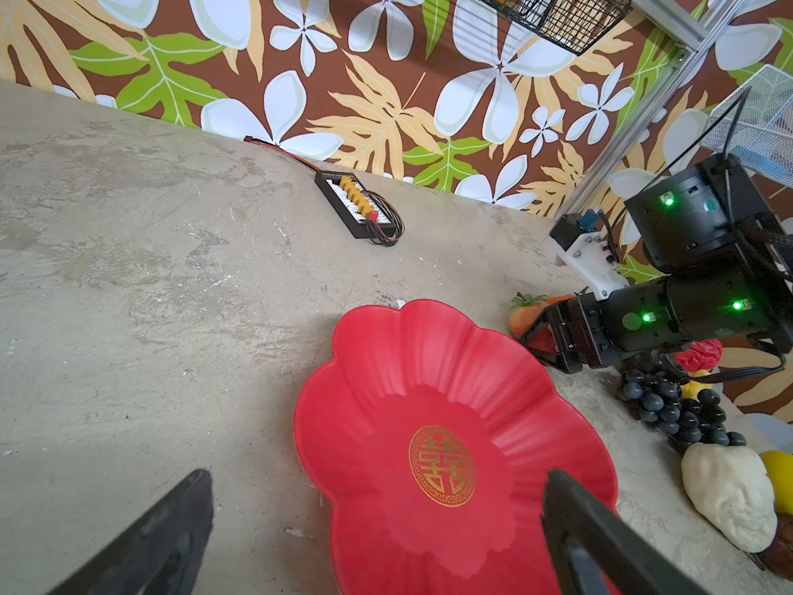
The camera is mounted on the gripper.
<question>Is the gold emblem seen at (x=442, y=464) inside a full-height crop that spans from the image's right edge to the gripper?</question>
<answer>yes</answer>
<question>To bring the gold emblem seen at (x=442, y=464) within the gripper's grasp, should the gripper travel toward the camera image's left side?</question>
<answer>no</answer>
